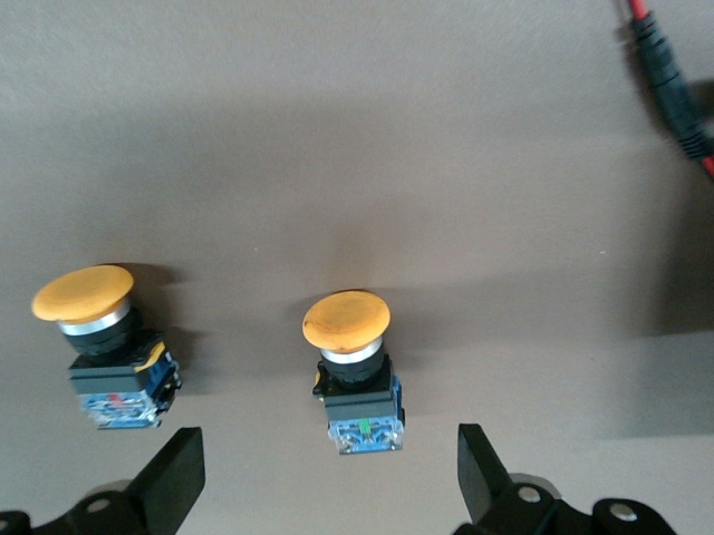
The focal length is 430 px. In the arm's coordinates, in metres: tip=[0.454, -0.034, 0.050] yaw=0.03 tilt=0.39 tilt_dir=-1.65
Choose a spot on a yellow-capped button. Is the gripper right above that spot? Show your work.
Yellow-capped button: pixel (350, 318)
Spot straight below the gripper: (340, 378)
Gap right in the image ≈ 0.005 m
Gap up in the image ≈ 0.028 m
Image right, in the arm's axes = (cos(yaw), sin(yaw)) = (cos(0.03), sin(0.03)) = (1.000, 0.030)
Image up, in the arm's axes = (-sin(yaw), cos(yaw)) = (-0.030, 1.000)
Move = gap right × image right + gap up × image up = 0.005 × (1.000, 0.030) + 0.028 × (-0.030, 1.000) = (0.004, 0.028) m
Goal = tip + move = (0.454, -0.034) + (0.004, 0.028) = (0.458, -0.006) m
Distance to move = √(0.004² + 0.028²) = 0.028 m
Lined up (within 0.02 m)? 0.028 ≥ 0.02, so no
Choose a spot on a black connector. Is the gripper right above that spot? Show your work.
Black connector: pixel (675, 103)
Spot straight below the gripper: (340, 378)
Gap right in the image ≈ 0.128 m
Gap up in the image ≈ 0.111 m
Image right, in the arm's axes = (cos(yaw), sin(yaw)) = (cos(0.03), sin(0.03)) = (1.000, 0.030)
Image up, in the arm's axes = (-sin(yaw), cos(yaw)) = (-0.030, 1.000)
Move = gap right × image right + gap up × image up = 0.128 × (1.000, 0.030) + 0.111 × (-0.030, 1.000) = (0.125, 0.115) m
Goal = tip + move = (0.454, -0.034) + (0.125, 0.115) = (0.579, 0.081) m
Distance to move = √(0.125² + 0.115²) = 0.170 m
Lined up (within 0.02 m)? 0.170 ≥ 0.02, so no
